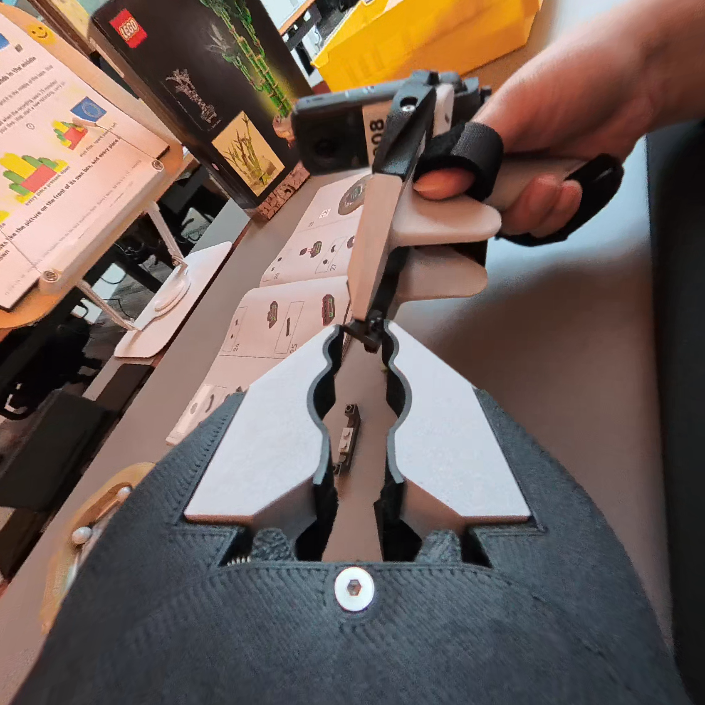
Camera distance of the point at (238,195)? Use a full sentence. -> The camera sees the point at (238,195) at a depth of 20.1 inches.
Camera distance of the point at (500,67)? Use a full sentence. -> The camera sees the point at (500,67) at a depth of 16.0 inches.
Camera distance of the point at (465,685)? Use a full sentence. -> The camera sees the point at (465,685) at a depth of 1.6 inches.
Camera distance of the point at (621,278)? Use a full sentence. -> The camera sees the point at (621,278) at a depth of 7.3 inches.
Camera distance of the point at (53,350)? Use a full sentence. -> The camera sees the point at (53,350) at a depth of 72.5 inches.
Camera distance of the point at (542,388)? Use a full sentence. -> The camera sees the point at (542,388) at a depth of 6.9 inches.
